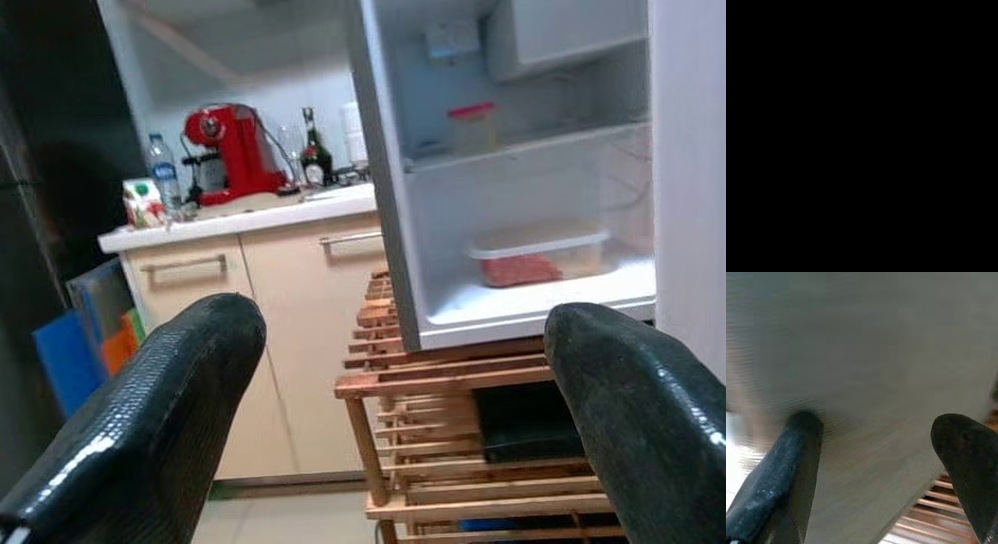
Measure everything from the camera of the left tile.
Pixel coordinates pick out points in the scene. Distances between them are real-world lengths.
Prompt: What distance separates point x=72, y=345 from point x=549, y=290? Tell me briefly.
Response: They're about 1.009 metres apart.

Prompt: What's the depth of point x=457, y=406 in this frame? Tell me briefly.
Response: Close to 0.761 metres.

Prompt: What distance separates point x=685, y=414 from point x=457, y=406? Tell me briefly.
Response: About 0.736 metres.

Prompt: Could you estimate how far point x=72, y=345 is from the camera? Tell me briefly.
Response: Approximately 1.023 metres.

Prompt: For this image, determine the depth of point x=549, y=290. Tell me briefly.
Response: The depth is 0.601 metres.

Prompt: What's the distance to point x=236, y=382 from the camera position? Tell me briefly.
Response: I'd estimate 0.088 metres.

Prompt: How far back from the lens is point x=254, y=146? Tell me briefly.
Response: 1.323 metres from the camera.

